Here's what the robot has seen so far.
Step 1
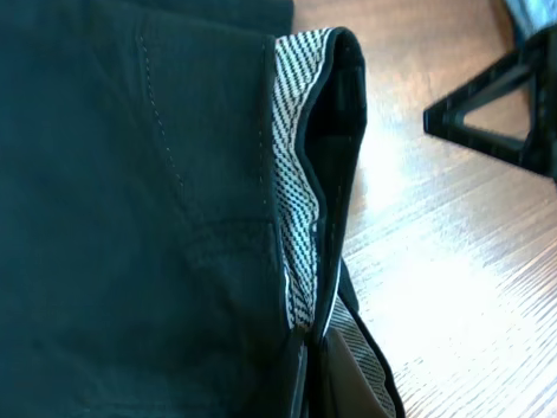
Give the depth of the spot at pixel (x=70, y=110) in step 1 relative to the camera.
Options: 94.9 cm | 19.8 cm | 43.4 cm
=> 19.8 cm
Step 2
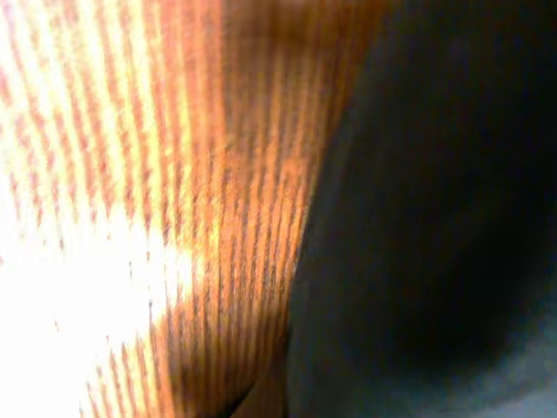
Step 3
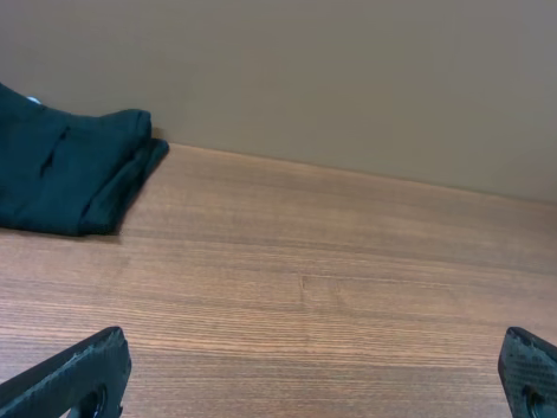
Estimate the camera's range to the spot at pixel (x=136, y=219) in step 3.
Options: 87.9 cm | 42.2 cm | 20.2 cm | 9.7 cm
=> 42.2 cm
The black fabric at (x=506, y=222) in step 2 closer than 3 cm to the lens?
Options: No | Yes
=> No
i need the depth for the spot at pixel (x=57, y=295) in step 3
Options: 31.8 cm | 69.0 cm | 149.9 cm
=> 31.8 cm
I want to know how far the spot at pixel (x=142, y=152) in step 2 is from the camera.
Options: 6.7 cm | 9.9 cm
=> 6.7 cm
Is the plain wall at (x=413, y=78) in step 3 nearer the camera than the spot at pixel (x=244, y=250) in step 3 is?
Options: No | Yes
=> No
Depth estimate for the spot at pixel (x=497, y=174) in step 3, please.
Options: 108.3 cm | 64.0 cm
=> 64.0 cm
